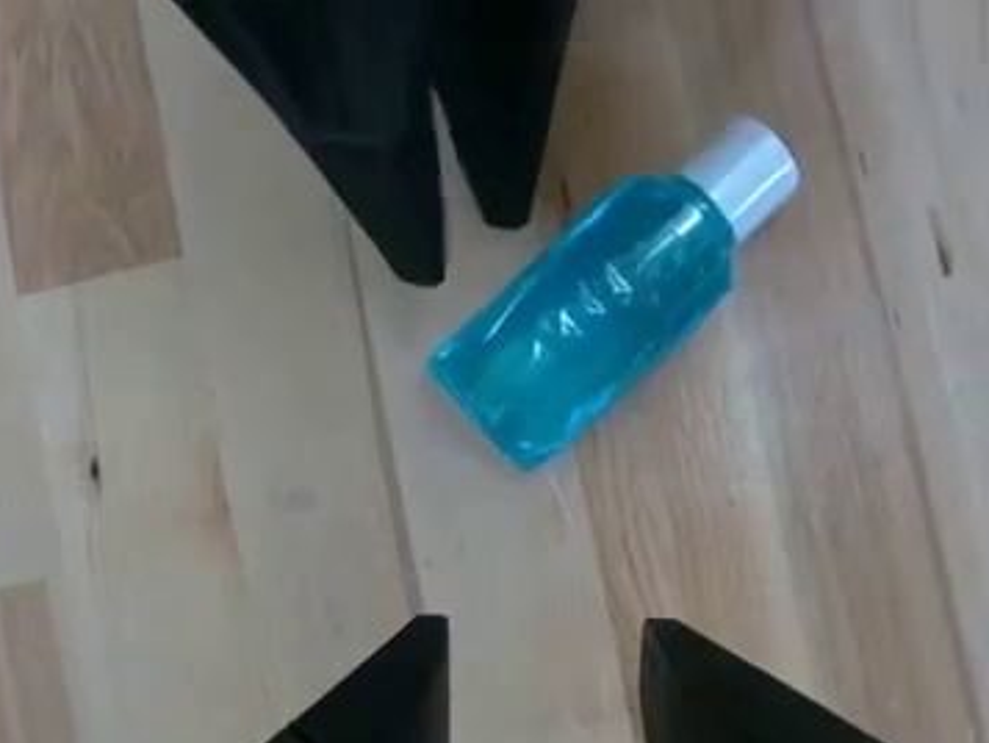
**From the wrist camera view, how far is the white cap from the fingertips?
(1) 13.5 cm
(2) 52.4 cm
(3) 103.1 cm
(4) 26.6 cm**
(1) 13.5 cm

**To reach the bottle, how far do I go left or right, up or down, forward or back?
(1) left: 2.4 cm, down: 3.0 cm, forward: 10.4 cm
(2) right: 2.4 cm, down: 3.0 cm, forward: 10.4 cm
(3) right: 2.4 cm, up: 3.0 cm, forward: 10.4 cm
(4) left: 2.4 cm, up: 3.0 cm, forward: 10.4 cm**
(3) right: 2.4 cm, up: 3.0 cm, forward: 10.4 cm

